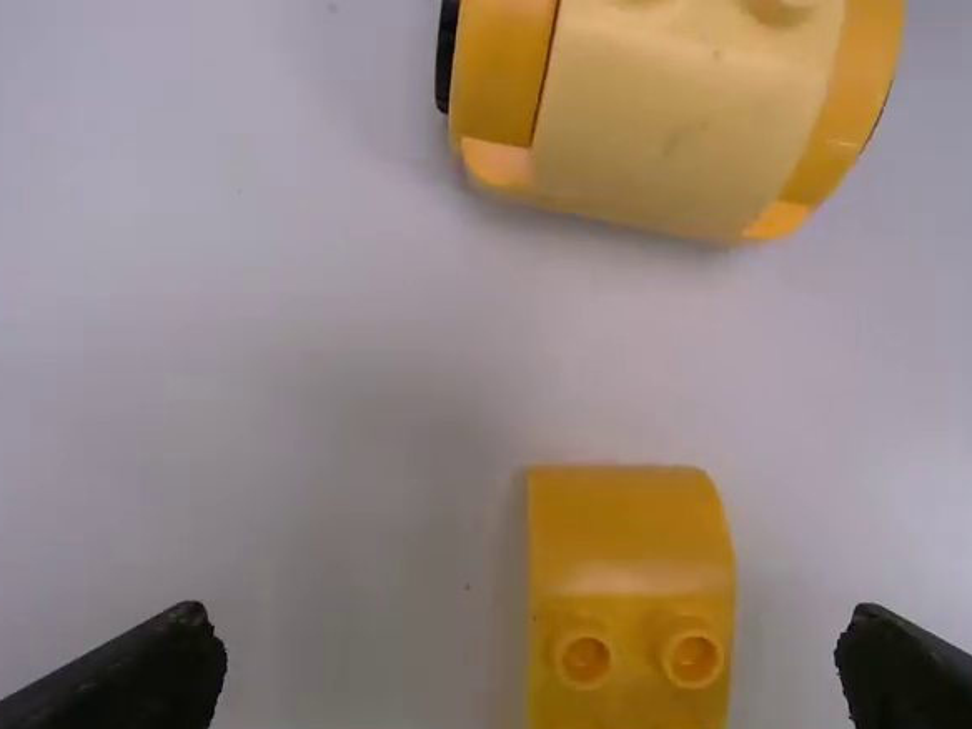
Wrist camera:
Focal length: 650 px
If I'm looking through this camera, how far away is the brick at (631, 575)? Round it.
10 cm
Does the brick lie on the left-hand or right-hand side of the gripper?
Right
